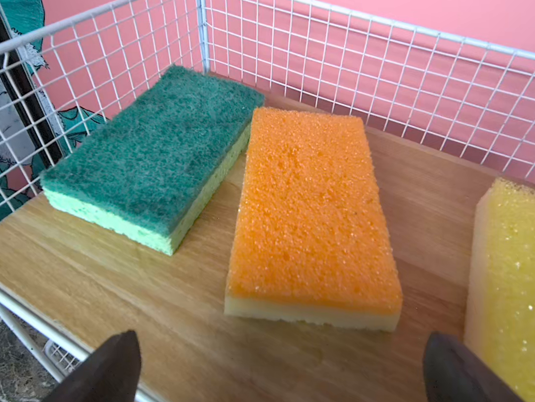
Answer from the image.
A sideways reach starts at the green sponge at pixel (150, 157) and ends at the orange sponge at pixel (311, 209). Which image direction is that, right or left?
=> right
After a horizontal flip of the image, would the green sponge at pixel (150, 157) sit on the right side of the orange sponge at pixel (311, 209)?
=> yes
